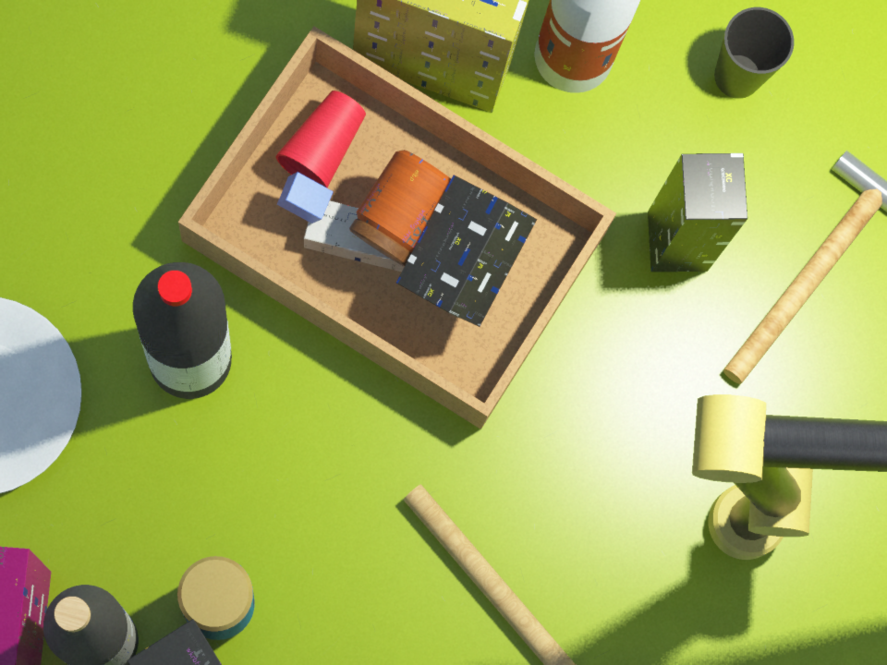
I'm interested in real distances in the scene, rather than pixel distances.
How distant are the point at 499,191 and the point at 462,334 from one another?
0.166 m

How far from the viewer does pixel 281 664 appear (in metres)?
2.166

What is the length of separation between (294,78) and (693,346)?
0.518 m

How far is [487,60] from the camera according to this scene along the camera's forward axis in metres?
2.175

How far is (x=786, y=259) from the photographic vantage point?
7.557 feet

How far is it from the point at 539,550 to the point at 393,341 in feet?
0.891

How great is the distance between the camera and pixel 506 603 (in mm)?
2171

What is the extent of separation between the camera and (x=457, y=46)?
216.7cm

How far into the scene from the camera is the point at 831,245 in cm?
228.5

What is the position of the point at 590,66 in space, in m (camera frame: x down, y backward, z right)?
(-0.285, -2.248, 0.158)

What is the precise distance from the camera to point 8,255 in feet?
7.358

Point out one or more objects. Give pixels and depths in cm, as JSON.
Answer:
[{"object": "can", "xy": [216, 597], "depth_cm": 206.8}, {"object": "cup", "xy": [322, 139], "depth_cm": 223.0}]

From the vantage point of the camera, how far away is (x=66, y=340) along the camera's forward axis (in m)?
2.226

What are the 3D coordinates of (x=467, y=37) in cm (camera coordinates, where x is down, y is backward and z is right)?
(-30.0, -213.5, 2.4)

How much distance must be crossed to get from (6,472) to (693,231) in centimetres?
75.0
